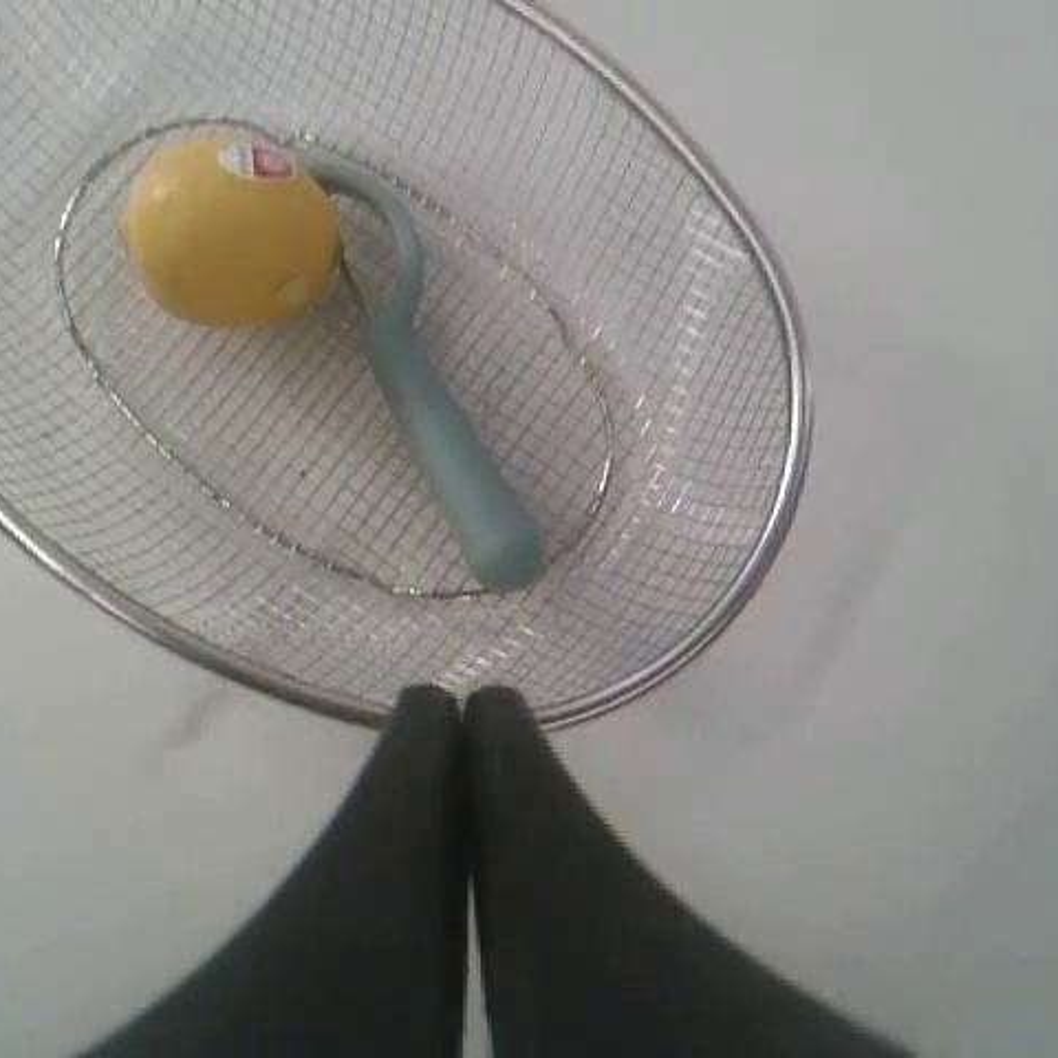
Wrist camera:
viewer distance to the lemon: 12.1 in
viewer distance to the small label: 12.2 in
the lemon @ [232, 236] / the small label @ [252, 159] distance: 0.9 in
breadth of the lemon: 2.5 in
